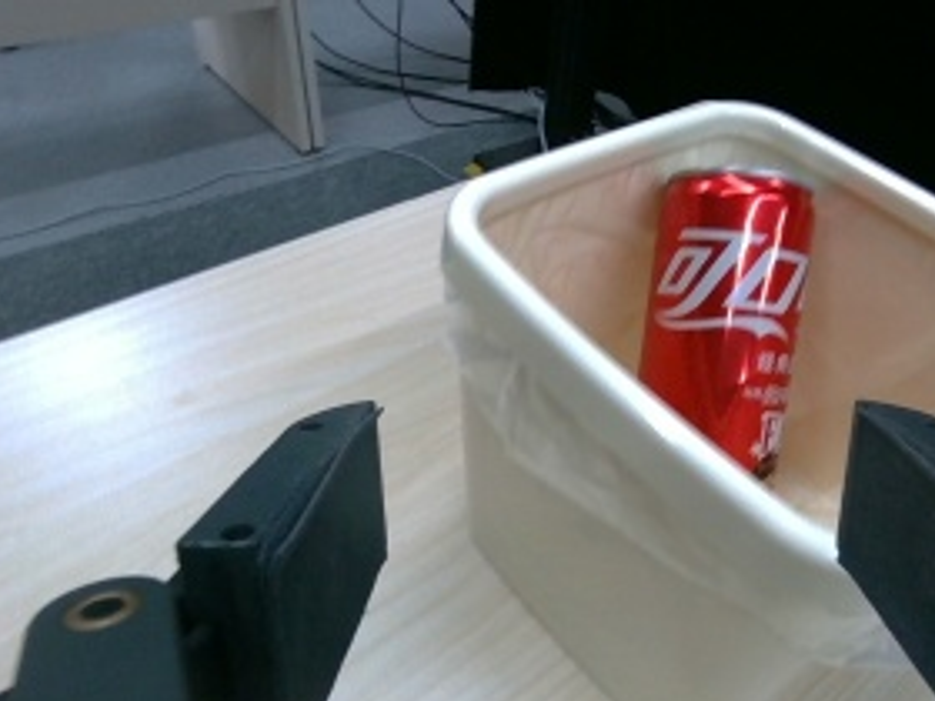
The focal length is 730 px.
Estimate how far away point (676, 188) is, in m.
0.258
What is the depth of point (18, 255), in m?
1.316
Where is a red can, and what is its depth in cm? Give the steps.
Pixel: (729, 315)
Endpoints: (649, 310), (795, 330)
Size in pixels = sqrt((795 - 649)**2 + (330 - 310)**2) = 147 px
Actual size ~ 5.1 cm
Depth = focal length * actual size / size in pixels = 730 * 5.1 / 147 = 25.3 cm
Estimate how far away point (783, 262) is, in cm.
24.7
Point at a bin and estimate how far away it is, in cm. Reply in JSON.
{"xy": [589, 585], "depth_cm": 23.4}
